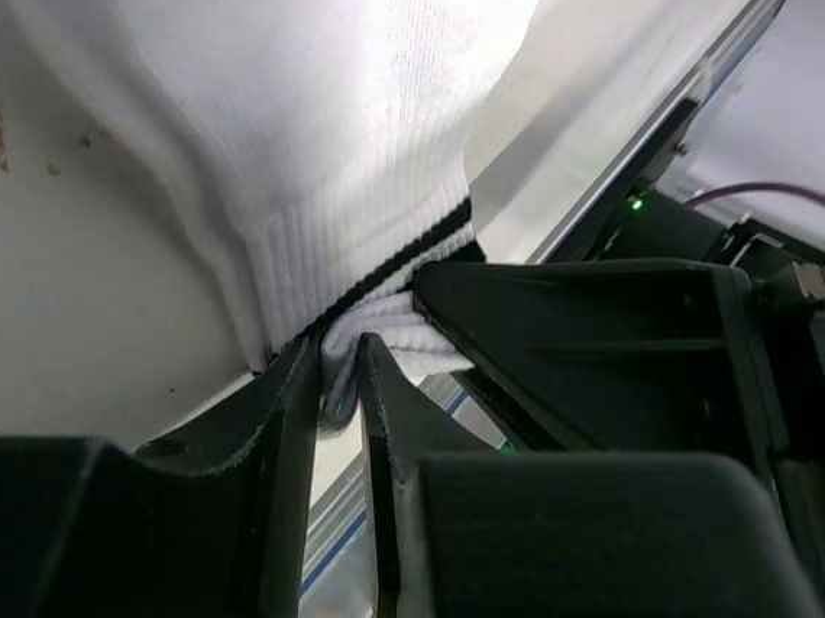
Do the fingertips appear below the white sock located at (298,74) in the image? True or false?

True.

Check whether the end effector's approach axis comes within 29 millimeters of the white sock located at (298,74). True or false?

False.

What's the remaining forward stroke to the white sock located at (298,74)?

Approx. 0.7 centimeters.

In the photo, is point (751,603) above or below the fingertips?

Below.

